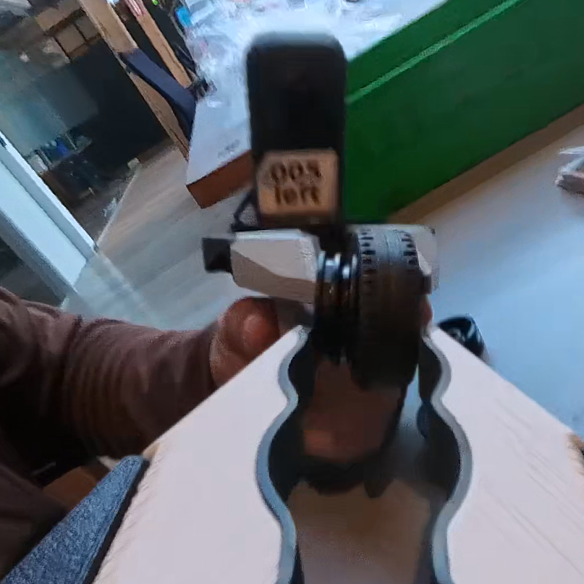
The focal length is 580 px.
1. How far away from the viewer does the spot at pixel x=302, y=247 sit? (Unit: metres) Leave out the unit.
0.172
2. Calculate the distance from the spot at pixel x=339, y=306 to the spot at pixel x=514, y=30. (Unit: metres) Leave out the unit.
0.423
3. Can you tell how much farther the camera is from the spot at pixel x=514, y=30 than from the spot at pixel x=467, y=409? (Unit: metres) Leave out the unit.
0.379
4. How far away does the spot at pixel x=185, y=101 sit from the point where this was shot? (Unit: metres) Leave out the unit.
3.379
